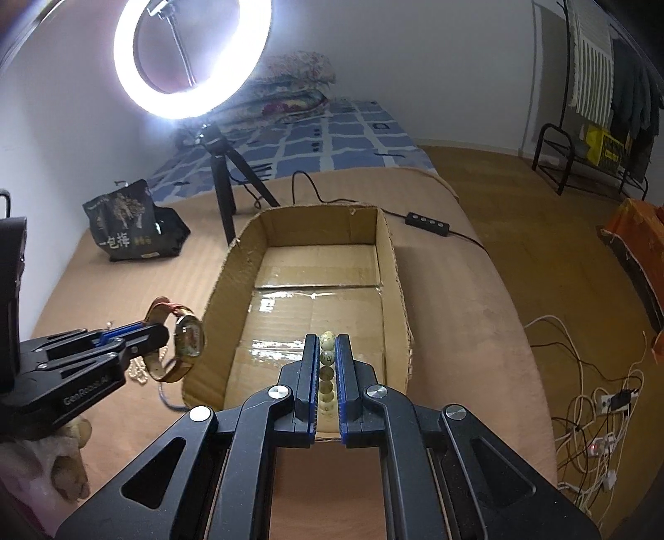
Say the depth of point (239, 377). 23.3 cm
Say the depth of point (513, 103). 107.7 cm
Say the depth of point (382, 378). 21.4 cm
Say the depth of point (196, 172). 66.9 cm
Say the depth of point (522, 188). 104.0 cm
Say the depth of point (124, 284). 35.9 cm
